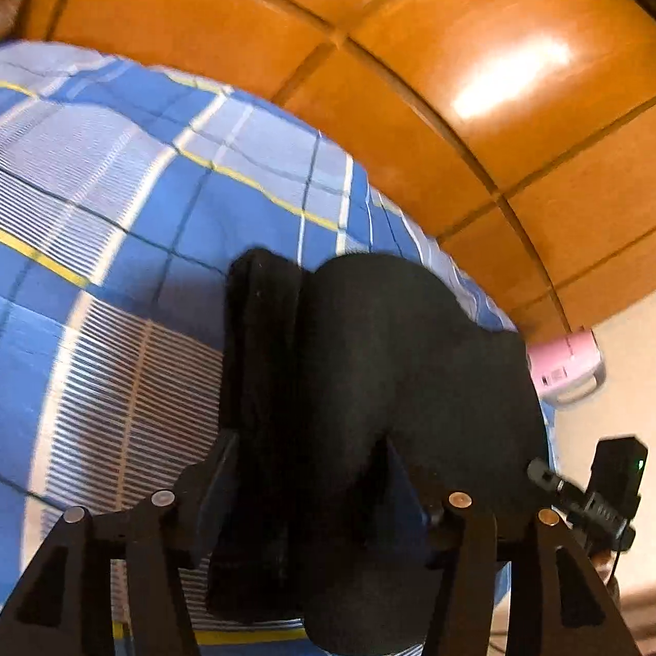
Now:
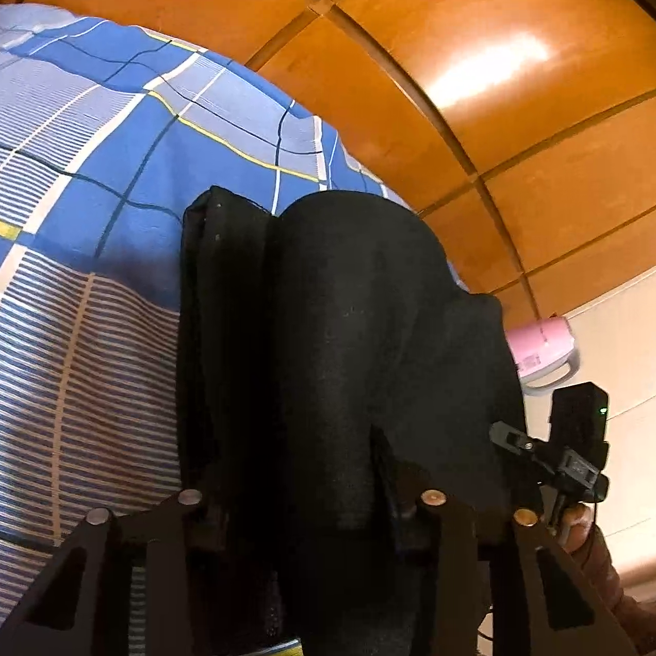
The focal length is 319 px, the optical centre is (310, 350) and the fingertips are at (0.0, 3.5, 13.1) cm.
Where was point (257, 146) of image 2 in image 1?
[286, 189]
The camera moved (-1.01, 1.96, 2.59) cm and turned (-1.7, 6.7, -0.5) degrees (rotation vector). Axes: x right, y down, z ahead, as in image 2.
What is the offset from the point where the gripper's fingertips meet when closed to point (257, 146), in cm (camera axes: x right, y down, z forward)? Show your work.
Same point in image 1: (286, 189)
Lens distortion: too large to triangulate
Depth by eye: about 24.6 cm
Right of the camera: about -4.9 cm
Down from the camera: about -18.7 cm
Offset = (right, down, depth) - fingertips = (-4.9, -18.7, 24.6) - (0.0, 3.5, 13.1) = (-4.9, -22.2, 11.5) cm
Would the fingertips close on that exact spot? no
